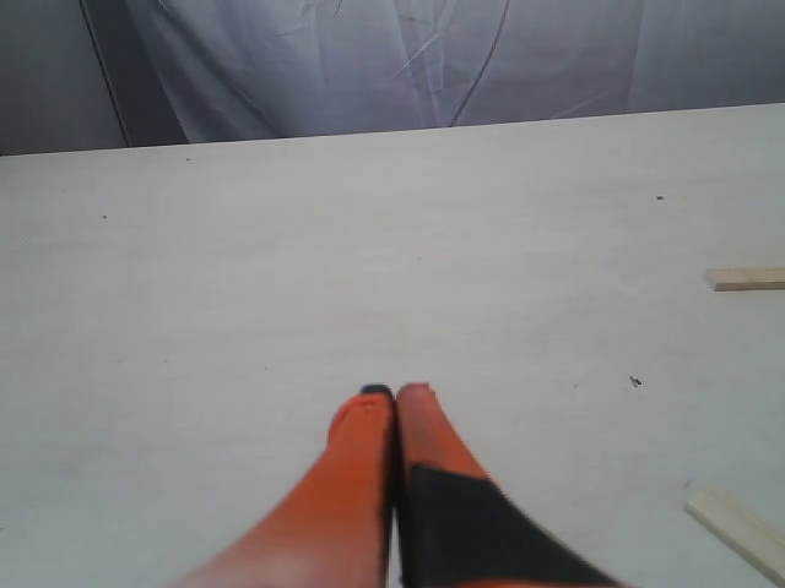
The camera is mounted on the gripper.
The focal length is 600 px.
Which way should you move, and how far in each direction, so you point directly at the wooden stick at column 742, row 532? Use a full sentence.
In the wrist camera view, aligning the jaws with the wooden stick at column 742, row 532 takes a move of 15.6 cm to the right and 13.5 cm down.
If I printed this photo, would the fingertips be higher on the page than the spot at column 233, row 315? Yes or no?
No.
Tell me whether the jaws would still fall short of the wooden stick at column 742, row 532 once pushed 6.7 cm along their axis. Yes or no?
Yes.
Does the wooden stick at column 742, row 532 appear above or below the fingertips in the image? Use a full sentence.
In the image, the wooden stick at column 742, row 532 is below the fingertips.
